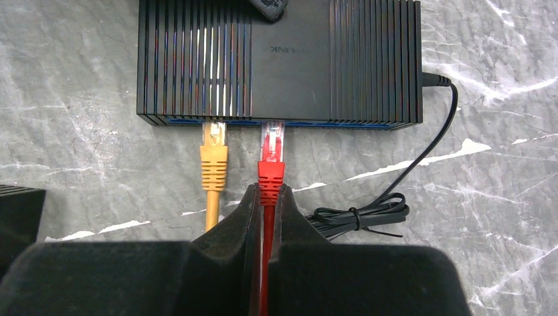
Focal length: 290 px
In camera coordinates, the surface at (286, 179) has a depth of 6.5 inches.
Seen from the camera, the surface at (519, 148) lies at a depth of 7.5 inches.
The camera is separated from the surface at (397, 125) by 6.1 inches.
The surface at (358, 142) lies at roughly 6.8 inches from the camera.
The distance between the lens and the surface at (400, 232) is 6.9 inches.
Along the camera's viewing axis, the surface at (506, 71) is 7.5 inches out.
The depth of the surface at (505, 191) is 7.4 inches.
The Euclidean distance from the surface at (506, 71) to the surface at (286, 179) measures 6.6 inches.
